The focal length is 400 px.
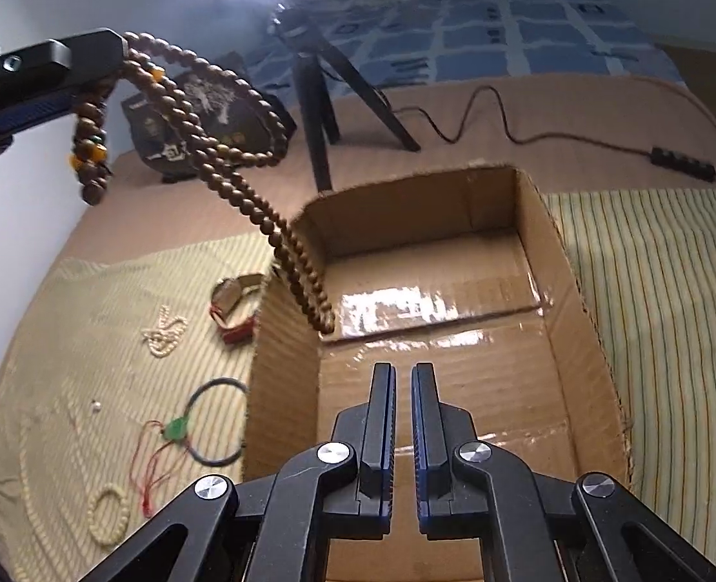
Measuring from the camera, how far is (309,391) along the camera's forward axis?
244mm

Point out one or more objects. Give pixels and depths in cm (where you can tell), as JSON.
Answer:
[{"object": "wooden bead strand", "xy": [257, 205]}, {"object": "cardboard box", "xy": [560, 257], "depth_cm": 19.2}]

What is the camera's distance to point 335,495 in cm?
7.3

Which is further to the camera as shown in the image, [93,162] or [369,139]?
[369,139]

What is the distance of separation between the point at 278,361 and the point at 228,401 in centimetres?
7.9

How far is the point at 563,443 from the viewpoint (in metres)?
0.181

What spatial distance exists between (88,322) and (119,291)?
0.059 m

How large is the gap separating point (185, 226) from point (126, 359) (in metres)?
0.176

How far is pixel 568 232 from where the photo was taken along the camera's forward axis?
263 millimetres

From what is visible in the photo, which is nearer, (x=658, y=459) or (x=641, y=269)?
(x=658, y=459)

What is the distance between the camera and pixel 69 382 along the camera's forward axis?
0.353 metres

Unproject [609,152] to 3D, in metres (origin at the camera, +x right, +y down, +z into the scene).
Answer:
(0.234, -0.130, 0.303)

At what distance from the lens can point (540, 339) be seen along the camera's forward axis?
0.734 ft

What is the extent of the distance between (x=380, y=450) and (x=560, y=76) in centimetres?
50.7

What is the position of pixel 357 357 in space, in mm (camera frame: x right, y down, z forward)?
(-1, 43, 257)

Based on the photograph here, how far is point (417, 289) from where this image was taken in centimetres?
27.2

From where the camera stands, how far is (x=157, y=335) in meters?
0.343

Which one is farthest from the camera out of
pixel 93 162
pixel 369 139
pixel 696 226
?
pixel 369 139
